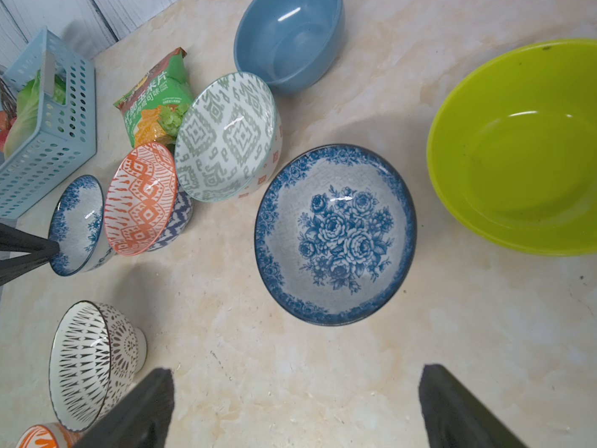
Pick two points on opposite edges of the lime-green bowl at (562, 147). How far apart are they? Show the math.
Physical size ≈ 10.7 cm
Opposite edges: (564, 39), (564, 255)
Apparent size = 255 - 39 = 216 px
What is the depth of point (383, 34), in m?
0.262
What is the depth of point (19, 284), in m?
0.494
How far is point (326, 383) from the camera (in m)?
0.223
